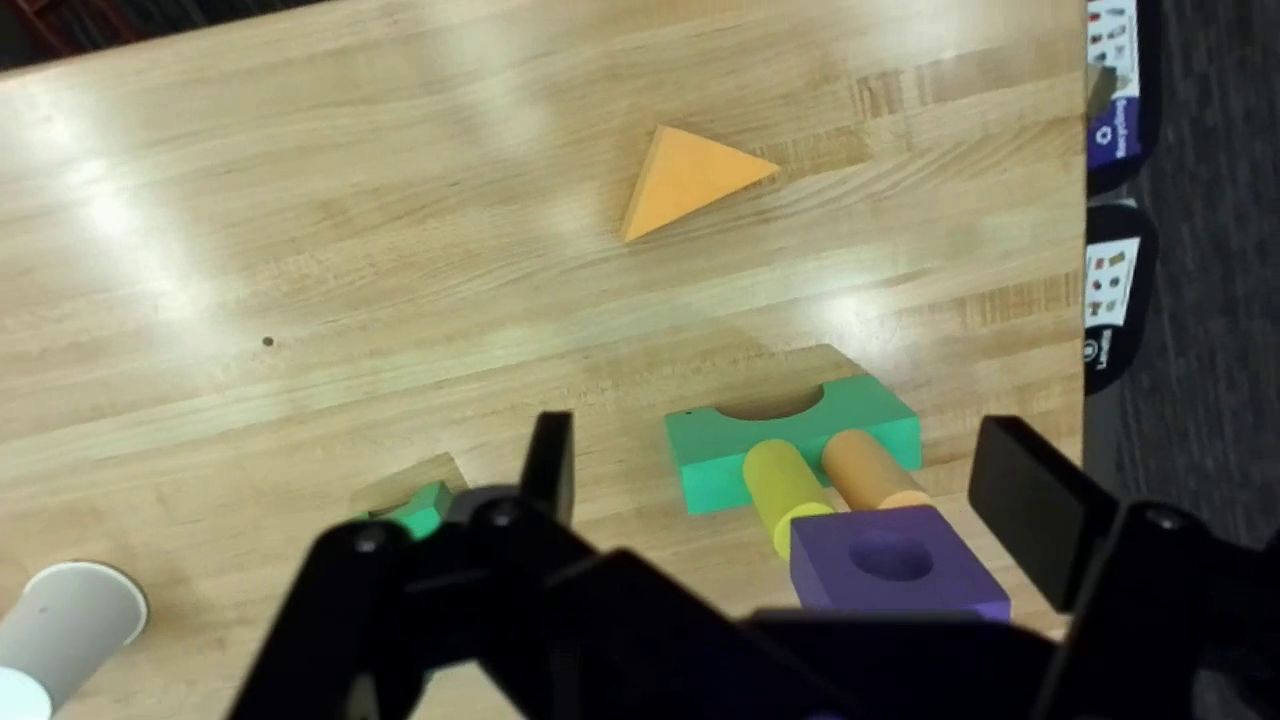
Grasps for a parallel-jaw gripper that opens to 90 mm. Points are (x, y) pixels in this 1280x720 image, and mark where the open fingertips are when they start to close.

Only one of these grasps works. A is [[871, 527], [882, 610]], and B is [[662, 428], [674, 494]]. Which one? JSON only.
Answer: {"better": "A", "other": "off_balance"}

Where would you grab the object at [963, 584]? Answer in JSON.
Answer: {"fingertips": [[937, 609], [995, 516]]}

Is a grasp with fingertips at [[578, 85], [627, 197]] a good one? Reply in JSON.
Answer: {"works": false, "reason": "finger_hits_object"}

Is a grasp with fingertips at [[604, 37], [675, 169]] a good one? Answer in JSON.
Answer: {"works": false, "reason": "finger_hits_object"}

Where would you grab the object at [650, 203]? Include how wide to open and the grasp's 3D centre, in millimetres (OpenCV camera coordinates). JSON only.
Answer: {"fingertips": [[654, 106], [699, 215]], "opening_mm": 72, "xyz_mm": [23, -123, 458]}

